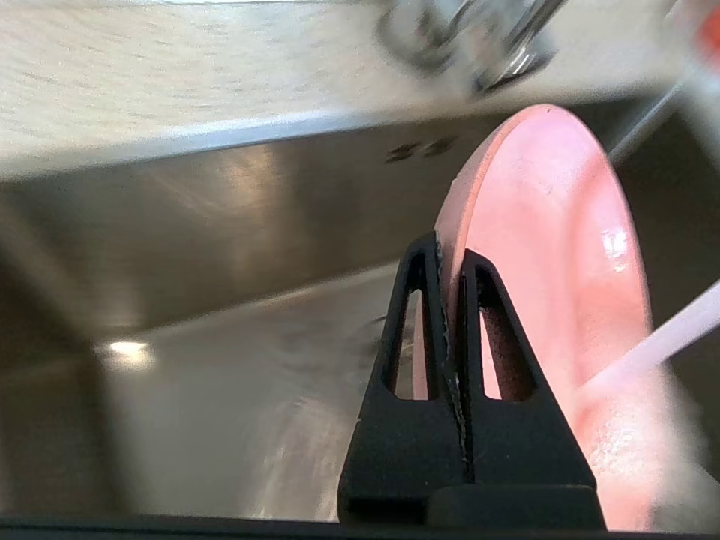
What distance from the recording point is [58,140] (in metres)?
0.24

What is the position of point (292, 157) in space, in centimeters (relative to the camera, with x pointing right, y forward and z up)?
(-4.2, 31.7, 7.1)

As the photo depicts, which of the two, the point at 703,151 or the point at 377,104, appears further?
the point at 703,151

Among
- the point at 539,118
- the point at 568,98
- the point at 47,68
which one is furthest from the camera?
the point at 568,98

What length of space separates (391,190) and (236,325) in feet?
0.62

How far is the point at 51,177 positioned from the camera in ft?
0.83

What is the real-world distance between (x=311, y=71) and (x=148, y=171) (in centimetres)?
10.9

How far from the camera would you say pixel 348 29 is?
319mm

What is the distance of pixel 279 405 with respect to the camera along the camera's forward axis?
1.431ft

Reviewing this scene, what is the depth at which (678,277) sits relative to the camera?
0.46 metres

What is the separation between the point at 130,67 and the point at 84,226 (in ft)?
0.31

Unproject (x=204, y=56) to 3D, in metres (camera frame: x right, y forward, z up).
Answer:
(-0.085, 0.278, 0.117)

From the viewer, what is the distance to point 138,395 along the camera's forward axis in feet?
1.35

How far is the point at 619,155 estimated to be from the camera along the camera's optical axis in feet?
1.58

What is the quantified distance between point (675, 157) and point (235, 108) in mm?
393

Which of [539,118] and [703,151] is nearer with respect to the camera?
[539,118]

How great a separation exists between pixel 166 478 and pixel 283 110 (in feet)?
0.96

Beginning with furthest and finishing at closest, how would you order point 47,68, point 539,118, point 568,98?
point 568,98
point 47,68
point 539,118

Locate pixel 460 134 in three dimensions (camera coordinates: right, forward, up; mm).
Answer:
(76, 370, 102)

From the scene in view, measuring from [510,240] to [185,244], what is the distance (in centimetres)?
25.7

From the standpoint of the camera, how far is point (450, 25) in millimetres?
293

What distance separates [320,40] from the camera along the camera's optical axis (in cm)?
30.8
